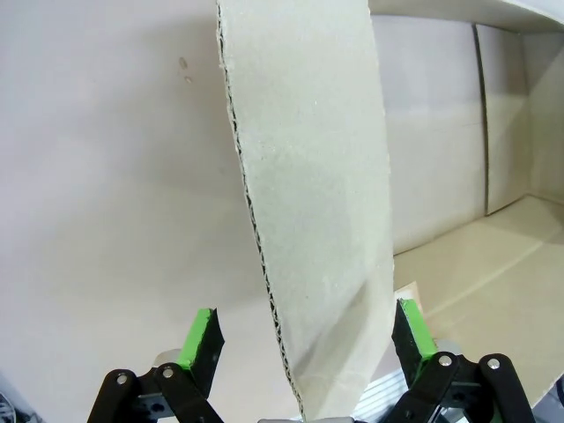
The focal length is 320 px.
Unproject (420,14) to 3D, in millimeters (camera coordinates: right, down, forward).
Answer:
(137, -200, 252)

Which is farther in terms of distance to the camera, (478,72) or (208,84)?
(478,72)

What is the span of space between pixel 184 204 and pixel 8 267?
7.38 inches

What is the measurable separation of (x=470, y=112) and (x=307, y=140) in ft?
1.011

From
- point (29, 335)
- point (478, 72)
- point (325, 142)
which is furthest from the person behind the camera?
point (478, 72)

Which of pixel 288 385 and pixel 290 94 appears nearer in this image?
pixel 290 94

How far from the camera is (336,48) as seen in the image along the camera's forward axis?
10.9 centimetres

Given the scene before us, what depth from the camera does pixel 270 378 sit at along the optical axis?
0.339m

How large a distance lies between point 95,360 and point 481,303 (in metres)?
0.358

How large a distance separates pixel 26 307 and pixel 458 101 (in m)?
0.499

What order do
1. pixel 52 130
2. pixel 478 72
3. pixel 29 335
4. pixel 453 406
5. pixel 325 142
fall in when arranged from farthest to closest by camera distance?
pixel 478 72, pixel 29 335, pixel 52 130, pixel 325 142, pixel 453 406

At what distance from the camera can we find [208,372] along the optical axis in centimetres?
11.5

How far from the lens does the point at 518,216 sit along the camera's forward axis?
1.109ft

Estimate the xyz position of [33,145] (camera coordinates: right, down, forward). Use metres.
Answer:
(-0.203, -0.057, 0.200)

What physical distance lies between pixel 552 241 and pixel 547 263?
0.181 ft

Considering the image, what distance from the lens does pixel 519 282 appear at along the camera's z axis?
0.690 feet

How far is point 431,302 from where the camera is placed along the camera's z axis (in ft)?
0.748

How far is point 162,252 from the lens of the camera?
0.854 feet

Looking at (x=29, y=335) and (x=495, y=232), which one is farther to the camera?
(x=495, y=232)

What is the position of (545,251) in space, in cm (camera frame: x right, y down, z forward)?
(25.7, 3.4, 23.6)

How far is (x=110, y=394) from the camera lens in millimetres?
84

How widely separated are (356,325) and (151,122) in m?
0.203

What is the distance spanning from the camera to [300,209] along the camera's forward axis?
0.108m
